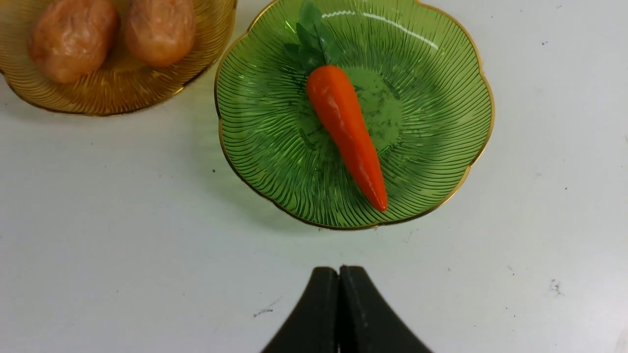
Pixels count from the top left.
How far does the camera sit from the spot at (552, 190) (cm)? About 41.6 cm from the camera.
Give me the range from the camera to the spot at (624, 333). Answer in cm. 38.3 cm or so.
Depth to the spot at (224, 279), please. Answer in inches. About 15.1 in.
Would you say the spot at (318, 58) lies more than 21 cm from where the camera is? yes
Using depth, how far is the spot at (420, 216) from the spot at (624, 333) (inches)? That's roughly 8.1 in.
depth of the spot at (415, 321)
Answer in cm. Roughly 38.0 cm.
